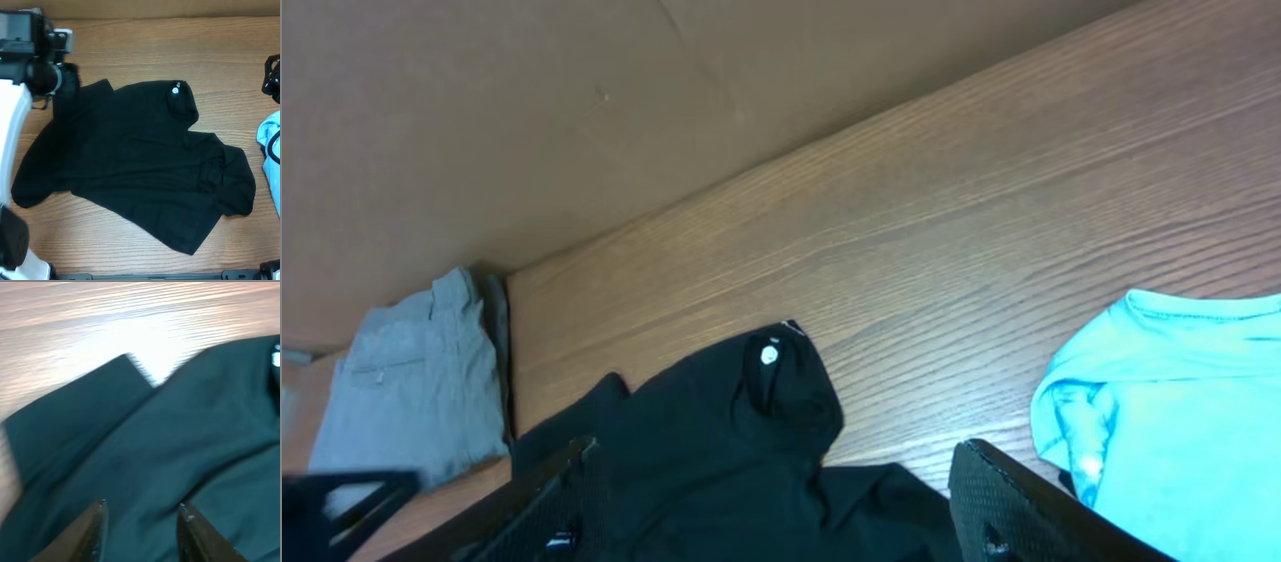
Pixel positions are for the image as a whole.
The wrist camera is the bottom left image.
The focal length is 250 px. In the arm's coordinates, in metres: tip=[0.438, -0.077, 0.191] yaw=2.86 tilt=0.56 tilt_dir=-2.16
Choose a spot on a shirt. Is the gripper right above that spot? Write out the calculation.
Shirt: at (228, 437)
Where the gripper would land: (111, 464)
Gap right in the picture: about 0.146 m
Gap up in the picture: about 0.032 m
Picture right, in the arm's axes = (cos(yaw), sin(yaw)) = (cos(2.86), sin(2.86)) = (-0.961, 0.278)
Picture up, in the arm's axes = (-sin(yaw), cos(yaw)) = (-0.278, -0.961)
Move = gap right * picture right + gap up * picture up = 0.146 * (-0.961, 0.278) + 0.032 * (-0.278, -0.961) = (-0.149, 0.010) m
Target = tip + move = (0.438, -0.077) + (-0.149, 0.010) = (0.289, -0.067) m
Length of the move = sqrt((-0.149)^2 + 0.010^2) = 0.149 m
Lined up (within 0.02 m)? 0.149 >= 0.02, so no
